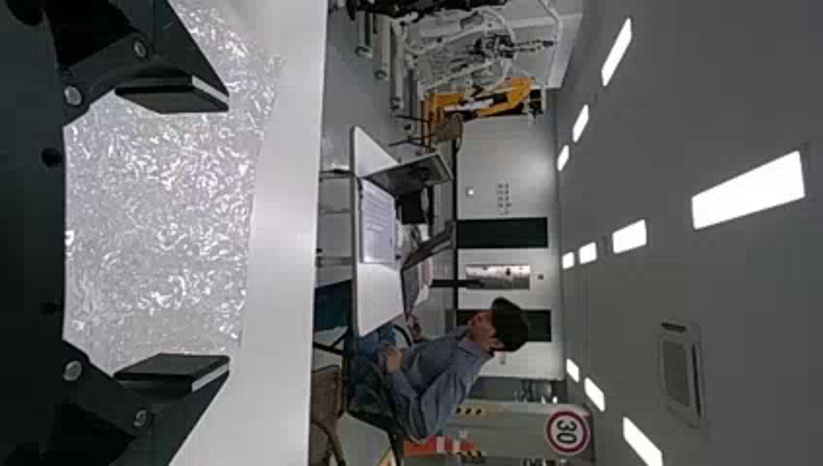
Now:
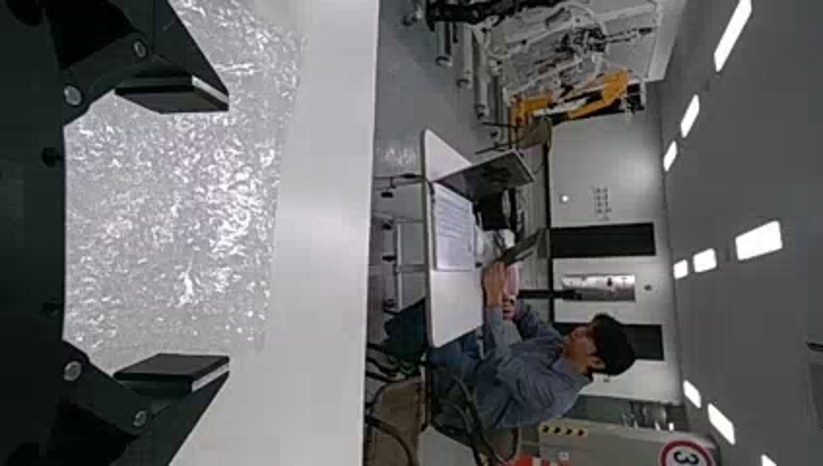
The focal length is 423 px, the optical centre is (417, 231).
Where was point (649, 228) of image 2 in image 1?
[543, 222]
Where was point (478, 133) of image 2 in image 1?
[392, 125]
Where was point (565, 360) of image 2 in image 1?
[468, 341]
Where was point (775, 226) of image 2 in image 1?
[642, 224]
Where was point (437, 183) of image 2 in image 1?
[365, 179]
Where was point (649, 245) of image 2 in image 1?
[542, 238]
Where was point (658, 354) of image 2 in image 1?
[547, 336]
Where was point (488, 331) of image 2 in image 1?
[403, 319]
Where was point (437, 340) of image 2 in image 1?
[362, 330]
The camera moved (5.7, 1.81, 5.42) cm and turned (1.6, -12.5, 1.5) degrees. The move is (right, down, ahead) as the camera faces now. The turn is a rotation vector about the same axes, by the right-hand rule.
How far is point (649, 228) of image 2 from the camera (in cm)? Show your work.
Same point in image 1: (543, 222)
Lens distortion: small
Without the rotation = (543, 222) rotated by (-1.6, 12.5, -1.5) degrees = (652, 229)
Disparity in x = 652 - 649 = 3 px, too small to triangulate
Depth by eye ≈ 643.9 cm
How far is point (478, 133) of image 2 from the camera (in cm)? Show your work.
Same point in image 1: (392, 125)
Lens distortion: small
Without the rotation = (392, 125) rotated by (-1.6, 12.5, -1.5) degrees = (482, 136)
Disparity in x = 482 - 478 = 4 px, too small to triangulate
Depth by eye ≈ 438.9 cm
